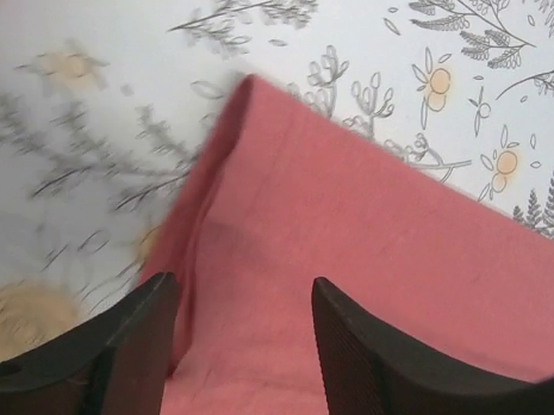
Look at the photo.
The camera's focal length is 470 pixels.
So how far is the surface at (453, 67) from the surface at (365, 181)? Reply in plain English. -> They're about 6.2 cm apart.
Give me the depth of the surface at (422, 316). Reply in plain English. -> 22.8 cm from the camera.
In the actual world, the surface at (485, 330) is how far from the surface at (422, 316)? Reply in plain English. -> 4.6 cm
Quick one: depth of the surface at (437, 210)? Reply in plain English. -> It's roughly 21.7 cm from the lens.
